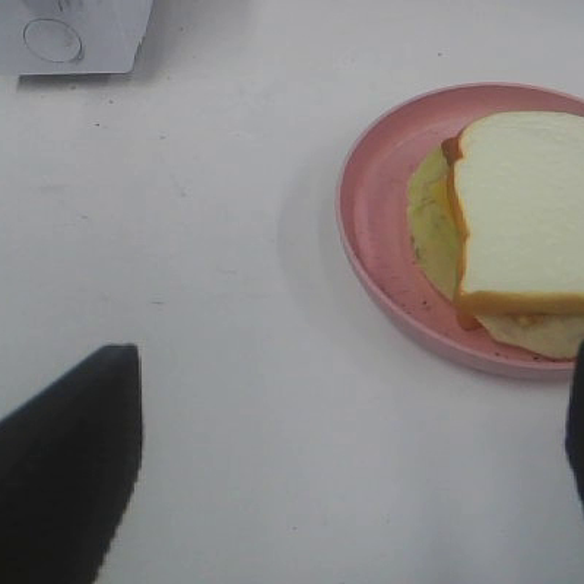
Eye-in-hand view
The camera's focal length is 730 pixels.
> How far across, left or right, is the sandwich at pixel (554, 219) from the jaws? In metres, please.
right: 0.11 metres
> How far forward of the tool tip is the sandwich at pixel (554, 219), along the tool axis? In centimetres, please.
25 centimetres
